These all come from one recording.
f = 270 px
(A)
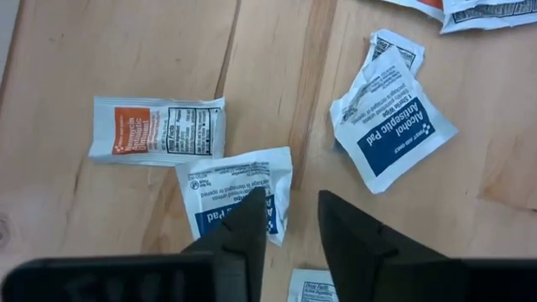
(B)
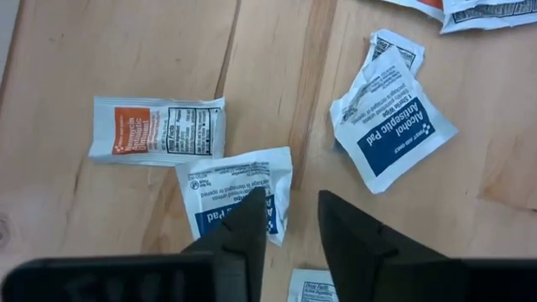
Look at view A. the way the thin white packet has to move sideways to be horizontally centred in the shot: left.
